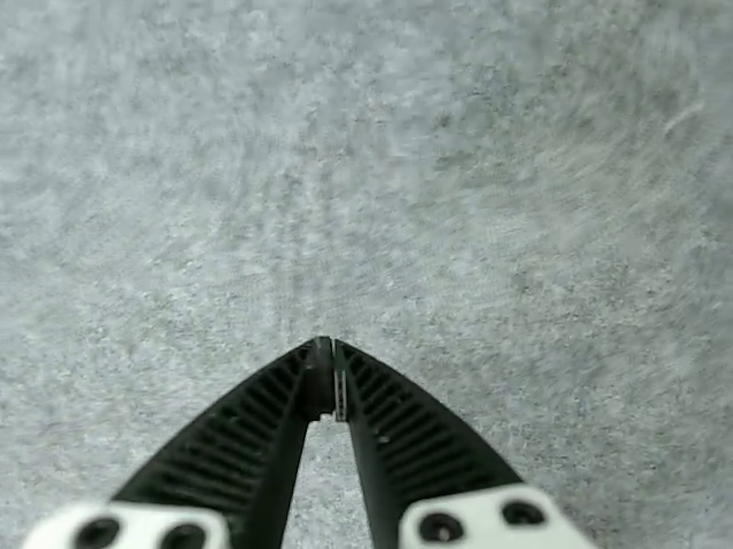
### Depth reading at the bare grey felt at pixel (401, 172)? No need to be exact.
19 centimetres

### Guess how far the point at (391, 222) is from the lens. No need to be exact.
19 centimetres

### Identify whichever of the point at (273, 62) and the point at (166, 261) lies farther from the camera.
The point at (166, 261)

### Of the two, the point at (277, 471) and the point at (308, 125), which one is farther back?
The point at (308, 125)

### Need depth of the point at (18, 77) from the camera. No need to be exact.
18 centimetres

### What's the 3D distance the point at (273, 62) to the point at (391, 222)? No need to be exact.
7 centimetres

